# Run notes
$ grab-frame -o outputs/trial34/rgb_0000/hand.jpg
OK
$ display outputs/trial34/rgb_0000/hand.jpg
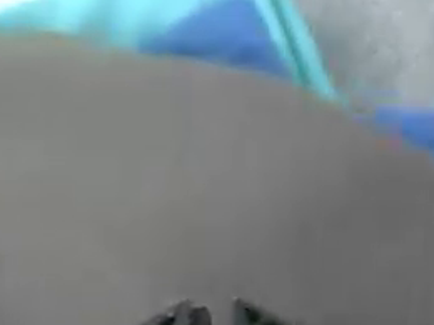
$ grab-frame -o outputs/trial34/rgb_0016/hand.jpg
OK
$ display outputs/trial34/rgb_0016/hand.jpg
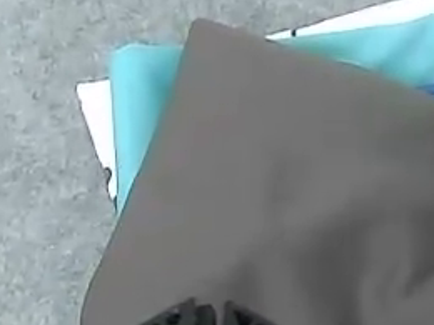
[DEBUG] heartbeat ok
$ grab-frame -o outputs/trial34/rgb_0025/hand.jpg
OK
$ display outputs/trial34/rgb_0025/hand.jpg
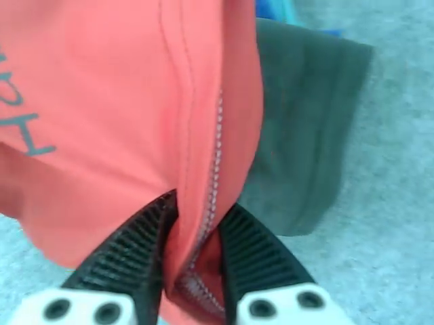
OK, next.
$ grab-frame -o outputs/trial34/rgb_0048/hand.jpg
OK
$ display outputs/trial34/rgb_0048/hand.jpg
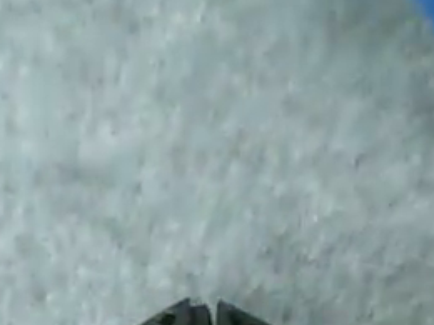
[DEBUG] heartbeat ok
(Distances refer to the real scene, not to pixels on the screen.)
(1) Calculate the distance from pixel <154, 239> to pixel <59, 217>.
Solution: 1.6 cm.
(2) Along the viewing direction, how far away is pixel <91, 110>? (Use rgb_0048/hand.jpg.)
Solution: 12.6 cm.
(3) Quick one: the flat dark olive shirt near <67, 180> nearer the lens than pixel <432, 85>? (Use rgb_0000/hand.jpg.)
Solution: Yep.
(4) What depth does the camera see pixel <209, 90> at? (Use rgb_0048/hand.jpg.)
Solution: 12.6 cm.
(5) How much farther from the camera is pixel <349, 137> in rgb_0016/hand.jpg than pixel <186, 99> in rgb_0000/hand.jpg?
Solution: 7.1 cm.
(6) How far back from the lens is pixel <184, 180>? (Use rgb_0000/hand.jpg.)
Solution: 18.5 cm.
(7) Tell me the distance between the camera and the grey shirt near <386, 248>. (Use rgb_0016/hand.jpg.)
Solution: 24.5 cm.
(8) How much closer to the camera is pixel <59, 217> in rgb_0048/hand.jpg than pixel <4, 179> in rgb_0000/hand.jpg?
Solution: 6.4 cm.
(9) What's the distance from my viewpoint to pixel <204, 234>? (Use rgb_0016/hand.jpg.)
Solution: 25.0 cm.
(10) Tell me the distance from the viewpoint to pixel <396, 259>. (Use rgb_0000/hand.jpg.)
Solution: 18.2 cm.
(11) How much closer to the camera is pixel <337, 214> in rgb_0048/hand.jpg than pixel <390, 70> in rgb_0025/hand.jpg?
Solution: 11.1 cm.
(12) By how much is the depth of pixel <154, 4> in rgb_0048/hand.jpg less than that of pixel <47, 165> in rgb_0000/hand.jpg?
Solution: 6.2 cm.
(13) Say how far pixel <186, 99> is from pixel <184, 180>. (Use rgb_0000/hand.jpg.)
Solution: 2.0 cm.
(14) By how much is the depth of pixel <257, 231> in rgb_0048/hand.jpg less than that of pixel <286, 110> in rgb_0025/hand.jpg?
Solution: 6.2 cm.
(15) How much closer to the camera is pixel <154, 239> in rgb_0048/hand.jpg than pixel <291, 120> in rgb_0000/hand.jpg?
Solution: 6.1 cm.
